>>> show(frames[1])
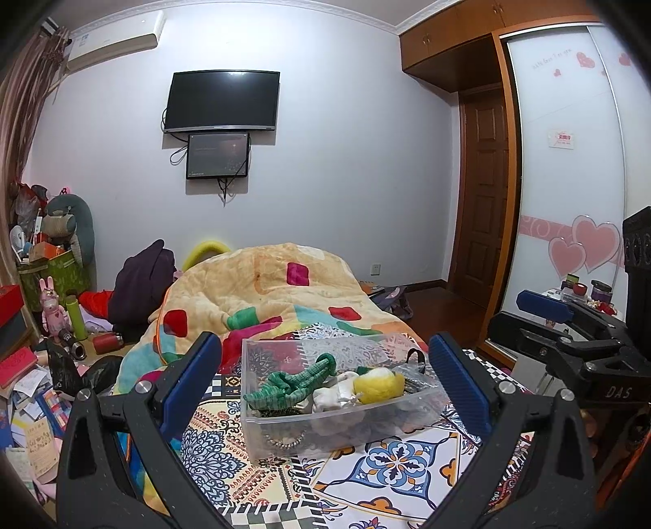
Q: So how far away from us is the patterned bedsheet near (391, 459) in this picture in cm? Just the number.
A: 21.3
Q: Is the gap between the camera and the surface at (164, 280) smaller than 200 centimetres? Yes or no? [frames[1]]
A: Yes
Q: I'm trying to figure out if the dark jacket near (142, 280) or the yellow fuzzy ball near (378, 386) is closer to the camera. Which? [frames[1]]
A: yellow fuzzy ball
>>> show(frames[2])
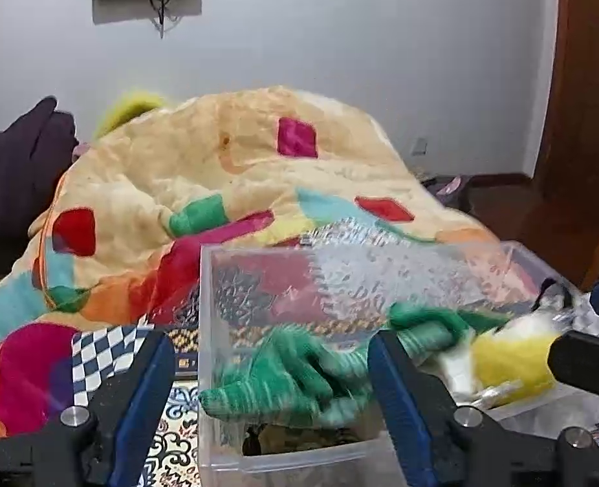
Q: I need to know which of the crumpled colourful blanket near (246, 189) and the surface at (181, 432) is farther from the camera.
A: crumpled colourful blanket near (246, 189)
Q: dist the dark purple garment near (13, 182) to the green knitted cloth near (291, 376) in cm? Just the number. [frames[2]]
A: 75.3
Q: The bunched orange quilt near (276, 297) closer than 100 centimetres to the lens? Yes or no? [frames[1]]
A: Yes
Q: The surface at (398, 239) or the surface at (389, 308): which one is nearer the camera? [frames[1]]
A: surface at (389, 308)
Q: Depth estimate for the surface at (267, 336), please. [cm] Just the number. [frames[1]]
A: 49.7
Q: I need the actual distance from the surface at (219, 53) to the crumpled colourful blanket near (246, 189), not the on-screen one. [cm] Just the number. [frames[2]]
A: 102.3
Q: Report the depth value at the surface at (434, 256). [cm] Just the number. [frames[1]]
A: 229.6
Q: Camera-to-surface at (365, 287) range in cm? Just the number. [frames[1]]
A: 171.7
